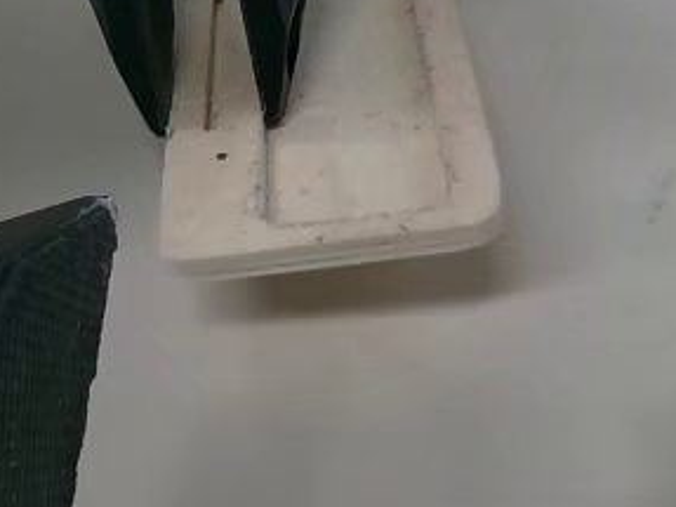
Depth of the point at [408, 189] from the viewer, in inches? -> Approx. 7.2 in.
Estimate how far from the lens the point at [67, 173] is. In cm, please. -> Approx. 20.6 cm.
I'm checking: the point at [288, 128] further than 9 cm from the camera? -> Yes.
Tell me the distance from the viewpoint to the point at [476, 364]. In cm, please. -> Approx. 18.1 cm.
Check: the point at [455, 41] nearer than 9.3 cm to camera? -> No.
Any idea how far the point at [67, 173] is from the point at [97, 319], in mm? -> Approx. 116 mm.
